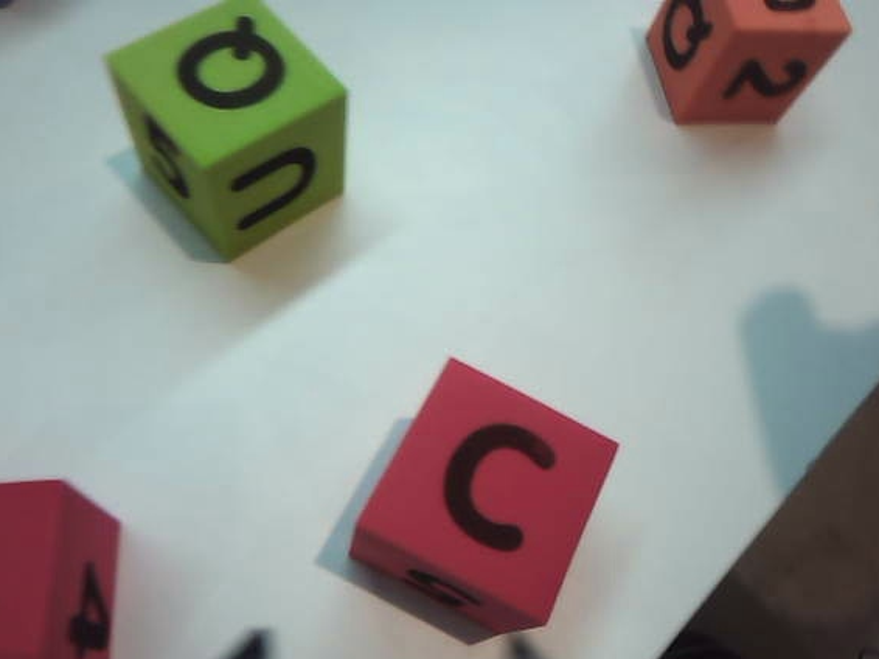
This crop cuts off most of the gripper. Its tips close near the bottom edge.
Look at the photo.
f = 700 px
Query: How far do the arm's fingertips sit from the block @ (475, 513)? No need to be exact.
Result: 8 cm
